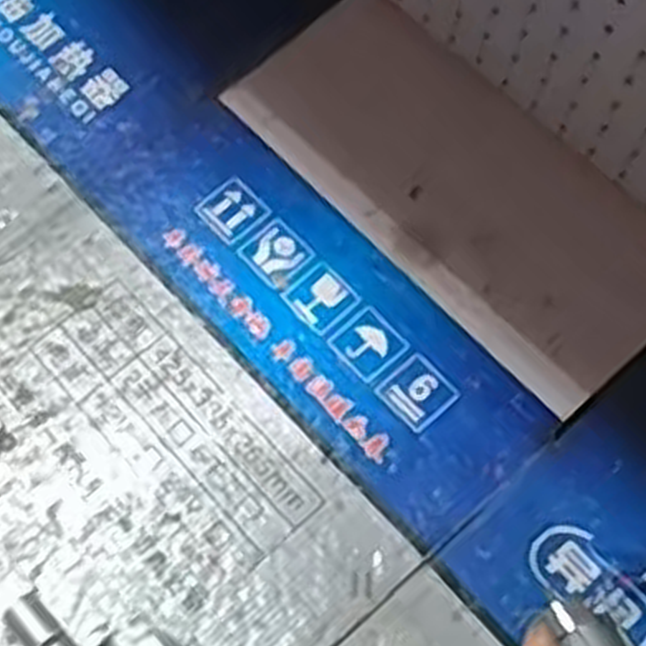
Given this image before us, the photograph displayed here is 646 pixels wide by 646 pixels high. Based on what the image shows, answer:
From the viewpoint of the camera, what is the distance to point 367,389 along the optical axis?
700mm

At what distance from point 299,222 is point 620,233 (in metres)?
0.209

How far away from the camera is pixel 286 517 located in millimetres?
666

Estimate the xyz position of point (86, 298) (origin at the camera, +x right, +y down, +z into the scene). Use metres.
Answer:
(-0.157, -0.016, 0.721)

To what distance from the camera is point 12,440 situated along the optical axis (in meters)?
0.676

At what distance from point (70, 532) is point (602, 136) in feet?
1.389

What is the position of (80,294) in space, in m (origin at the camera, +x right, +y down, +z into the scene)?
(-0.161, -0.019, 0.722)

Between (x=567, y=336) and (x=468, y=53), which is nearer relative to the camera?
(x=567, y=336)

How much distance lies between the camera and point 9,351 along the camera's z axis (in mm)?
704

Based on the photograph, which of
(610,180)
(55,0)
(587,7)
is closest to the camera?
(587,7)

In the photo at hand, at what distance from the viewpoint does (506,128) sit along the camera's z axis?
76.4 cm

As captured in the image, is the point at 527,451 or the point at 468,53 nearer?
the point at 527,451

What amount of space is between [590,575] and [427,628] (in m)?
0.101

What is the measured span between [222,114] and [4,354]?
0.232 m

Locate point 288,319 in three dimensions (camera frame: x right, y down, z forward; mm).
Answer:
(-24, -2, 722)

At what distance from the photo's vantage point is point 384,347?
2.339 feet

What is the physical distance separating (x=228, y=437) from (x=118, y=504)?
0.080 meters

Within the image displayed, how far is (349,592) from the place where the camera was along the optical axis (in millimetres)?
651

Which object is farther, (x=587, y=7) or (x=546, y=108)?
(x=546, y=108)

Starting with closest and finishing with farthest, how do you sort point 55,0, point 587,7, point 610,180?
point 587,7 < point 610,180 < point 55,0

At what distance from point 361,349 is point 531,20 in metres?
0.236

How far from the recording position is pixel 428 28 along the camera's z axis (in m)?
0.799

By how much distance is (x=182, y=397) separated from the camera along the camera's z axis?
69.6 centimetres
